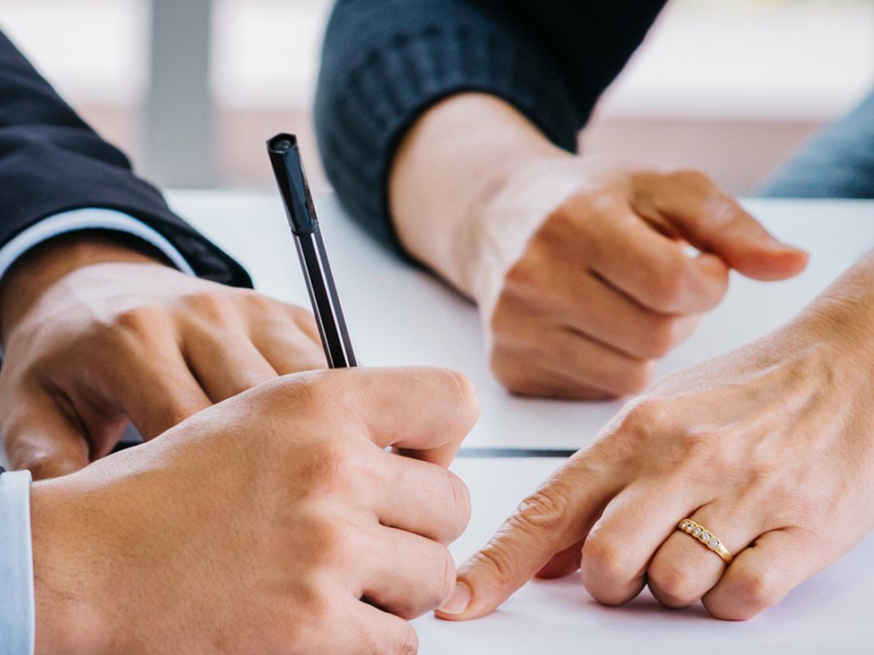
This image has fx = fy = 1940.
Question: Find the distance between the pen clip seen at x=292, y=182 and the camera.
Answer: ~21.9 inches.

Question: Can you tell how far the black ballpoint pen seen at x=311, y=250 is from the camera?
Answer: ~22.7 inches.

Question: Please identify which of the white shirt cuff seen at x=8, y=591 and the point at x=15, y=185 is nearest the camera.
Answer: The white shirt cuff seen at x=8, y=591.

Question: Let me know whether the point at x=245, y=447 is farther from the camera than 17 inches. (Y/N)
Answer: Y.

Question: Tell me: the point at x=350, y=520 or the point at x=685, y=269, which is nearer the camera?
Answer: The point at x=350, y=520.

